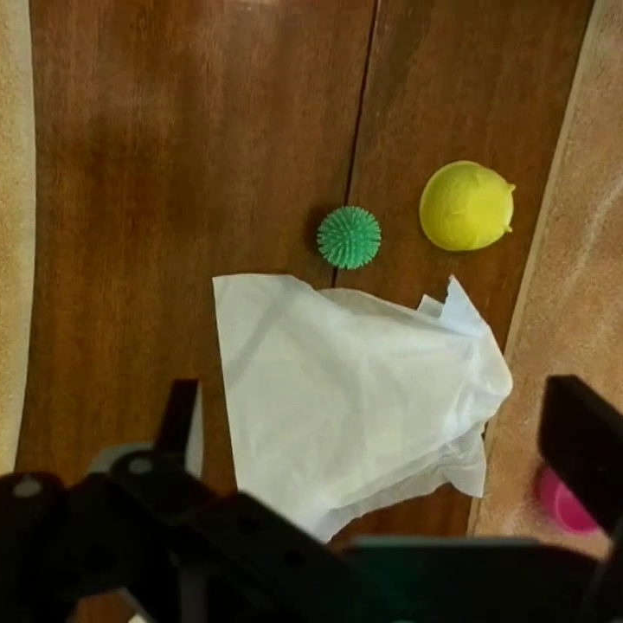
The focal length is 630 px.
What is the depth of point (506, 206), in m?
0.401
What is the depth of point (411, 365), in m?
0.430
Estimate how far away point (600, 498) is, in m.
0.132
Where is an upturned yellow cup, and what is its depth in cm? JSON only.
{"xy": [466, 205], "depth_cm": 39.6}
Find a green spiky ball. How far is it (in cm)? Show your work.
Position in the image: (348, 236)
Edges: (316, 237), (381, 237)
Span in the image = 381 − 316 = 65 px
Actual span ≈ 4.0 cm
Depth = focal length × actual span / span in the image = 630 × 4.0 / 65 = 38.8 cm
